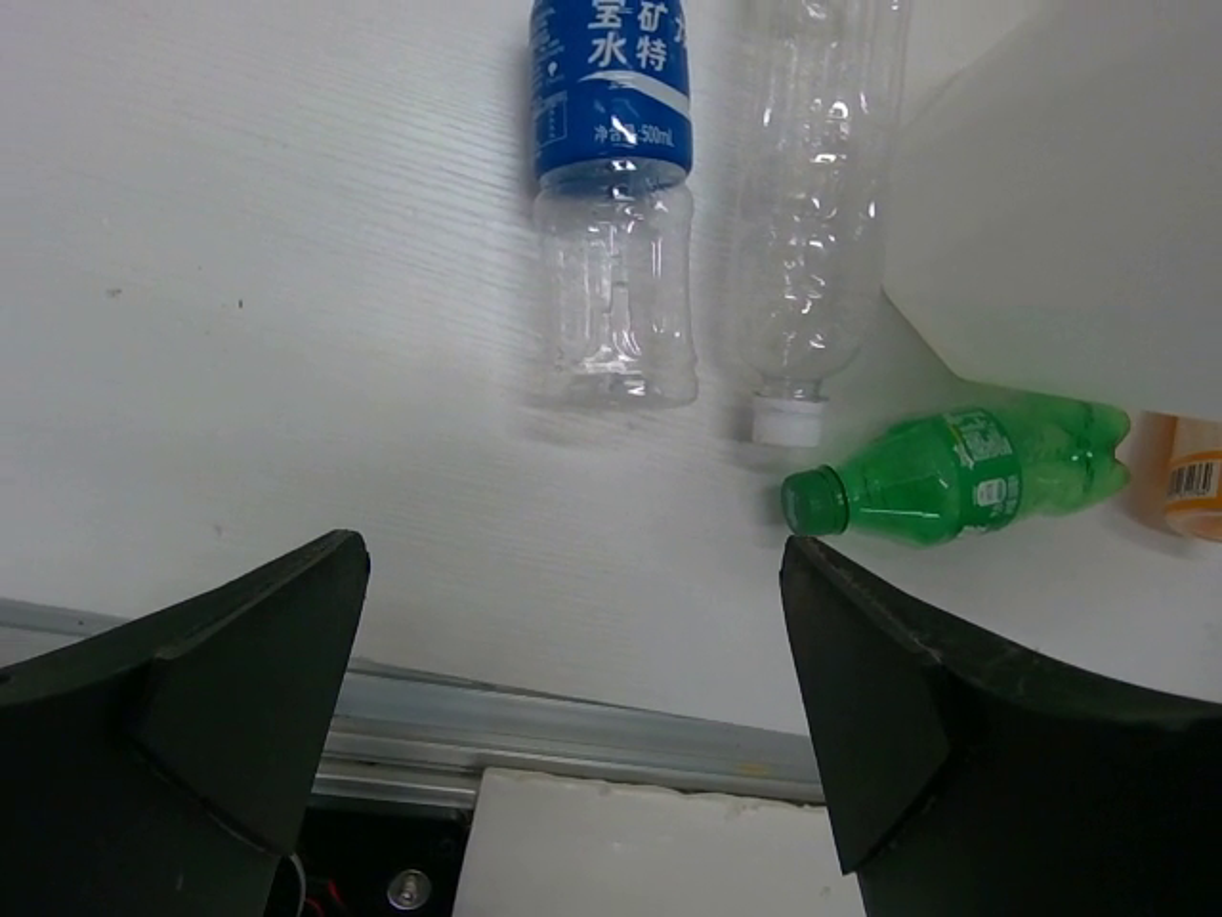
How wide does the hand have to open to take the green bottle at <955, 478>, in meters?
approximately 0.054 m
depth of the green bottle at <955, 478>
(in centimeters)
approximately 31.8 cm
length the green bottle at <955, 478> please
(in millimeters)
approximately 168 mm
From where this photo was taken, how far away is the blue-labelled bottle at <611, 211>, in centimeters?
approximately 30.9 cm
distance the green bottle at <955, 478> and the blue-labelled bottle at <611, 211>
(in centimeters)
approximately 18.4 cm
